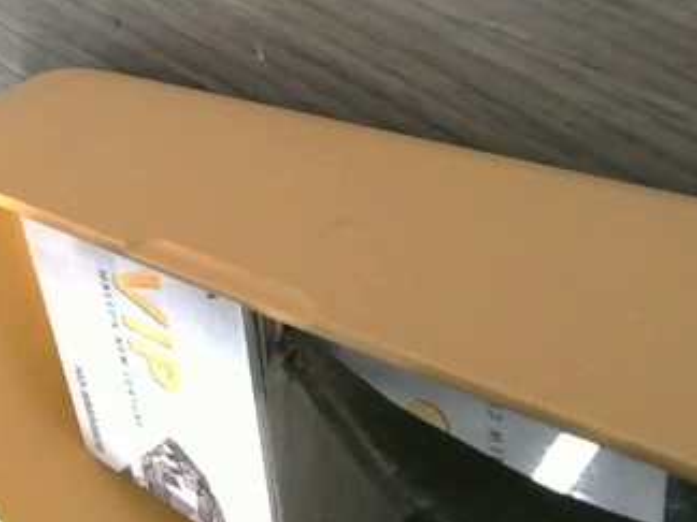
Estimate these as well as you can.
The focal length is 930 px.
What is the depth value of the point at (667,265)? Round it. Answer: 4 in
In terms of distance from the camera, does the point at (198,497) exceed the point at (343,291)? Answer: Yes
How far from the camera would you say the point at (300,237) is? Round it. Answer: 4 in
Report the depth value at the point at (605,293). Round it. Answer: 4 in
distance camera the point at (556,387)
Round it. Answer: 4 in
i need the depth for the point at (371,325)
Round it. Answer: 4 in
